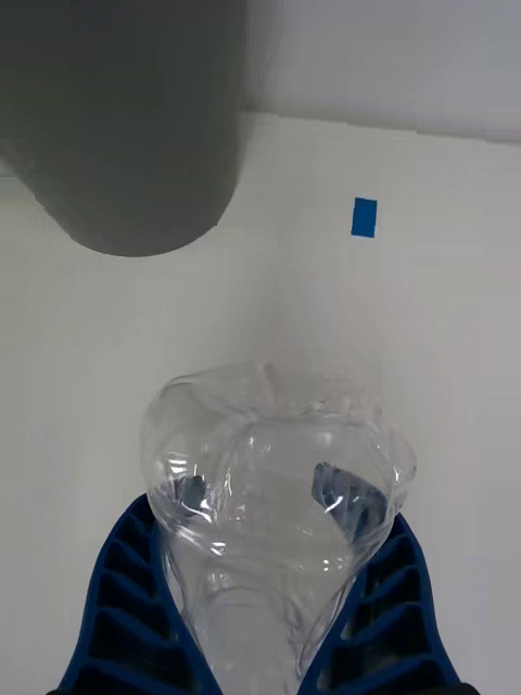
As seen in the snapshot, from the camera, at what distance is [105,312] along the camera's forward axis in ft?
1.044

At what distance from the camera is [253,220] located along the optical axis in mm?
352

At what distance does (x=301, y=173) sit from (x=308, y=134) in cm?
4.7

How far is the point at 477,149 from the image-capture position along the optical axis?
0.389 meters

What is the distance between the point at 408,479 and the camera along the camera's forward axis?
28.1cm

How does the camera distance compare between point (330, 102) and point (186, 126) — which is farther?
point (330, 102)

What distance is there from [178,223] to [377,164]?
0.192 m

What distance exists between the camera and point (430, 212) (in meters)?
0.361

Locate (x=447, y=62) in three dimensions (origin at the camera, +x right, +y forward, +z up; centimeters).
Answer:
(15.4, 33.8, 23.2)

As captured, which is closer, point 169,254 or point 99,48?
point 99,48

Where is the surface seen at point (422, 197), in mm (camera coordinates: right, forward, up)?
(144, 367, 133)

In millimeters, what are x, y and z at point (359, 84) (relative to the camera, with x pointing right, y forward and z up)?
(90, 366, 231)

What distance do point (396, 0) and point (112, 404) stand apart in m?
0.352

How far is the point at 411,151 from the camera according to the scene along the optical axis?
1.265 feet

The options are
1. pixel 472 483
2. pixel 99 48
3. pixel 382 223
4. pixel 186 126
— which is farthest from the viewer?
pixel 382 223

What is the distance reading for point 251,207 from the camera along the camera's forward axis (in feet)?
1.170

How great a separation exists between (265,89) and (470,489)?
0.371m

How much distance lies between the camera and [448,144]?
39.0cm

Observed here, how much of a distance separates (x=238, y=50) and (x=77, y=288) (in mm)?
196

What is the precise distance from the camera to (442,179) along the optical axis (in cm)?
37.5

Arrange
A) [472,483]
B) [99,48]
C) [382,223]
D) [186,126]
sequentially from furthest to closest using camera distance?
[382,223]
[472,483]
[186,126]
[99,48]

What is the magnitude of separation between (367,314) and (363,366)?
0.042m
